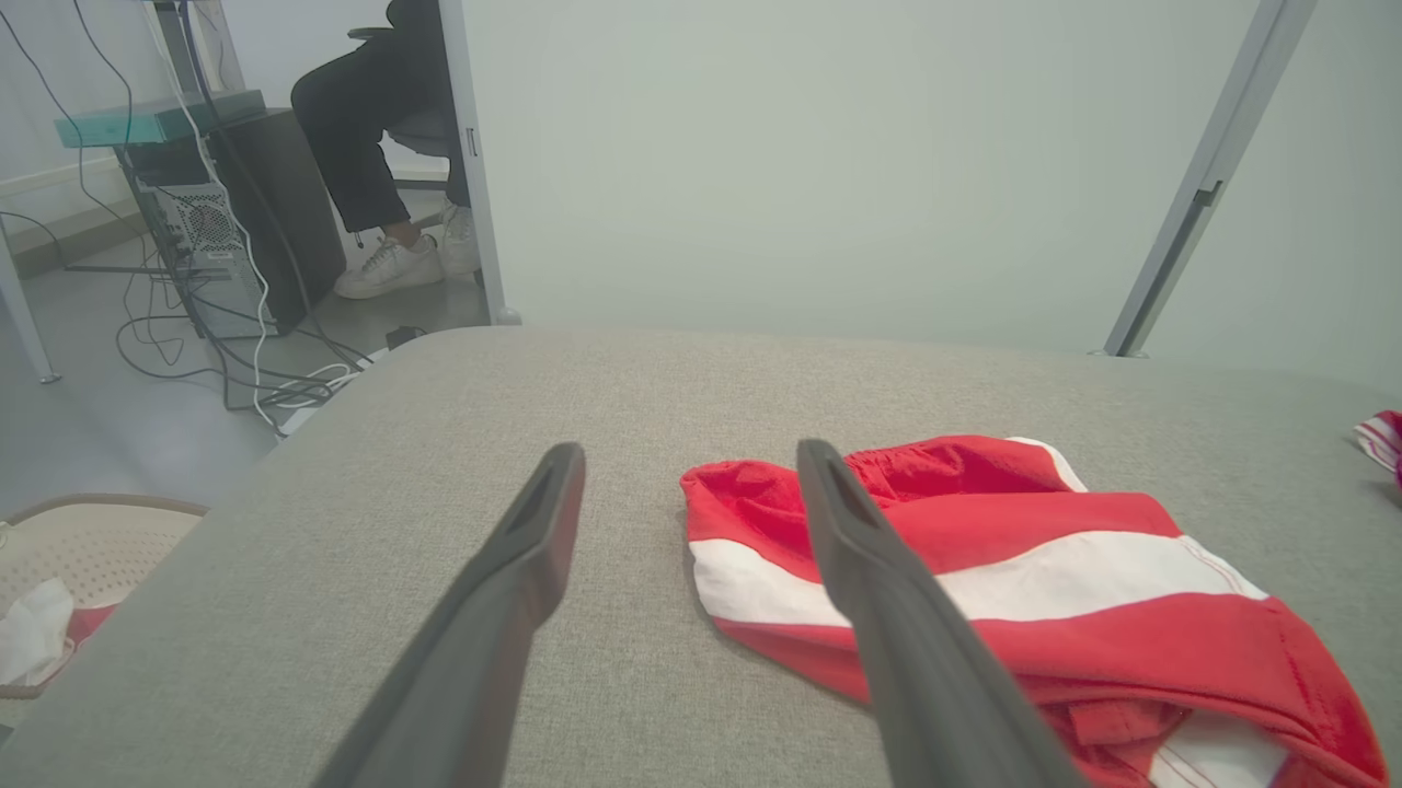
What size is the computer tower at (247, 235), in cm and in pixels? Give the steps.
Physical size ≈ 43.7 cm
Endpoints: (207, 136), (287, 332)
Apparent size = √((287 − 207)² + (332 − 136)²) = 212 px
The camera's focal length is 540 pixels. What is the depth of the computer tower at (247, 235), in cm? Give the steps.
Distance = focal length × physical size ÷ apparent size = 540 × 43.7 ÷ 212 = 111.3 cm
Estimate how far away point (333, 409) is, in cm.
43.1
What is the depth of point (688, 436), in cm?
37.2
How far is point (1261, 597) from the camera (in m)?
0.226
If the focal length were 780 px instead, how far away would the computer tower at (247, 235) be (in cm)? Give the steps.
Distance = focal length × physical size ÷ apparent size = 780 × 43.7 ÷ 212 = 160.8 cm
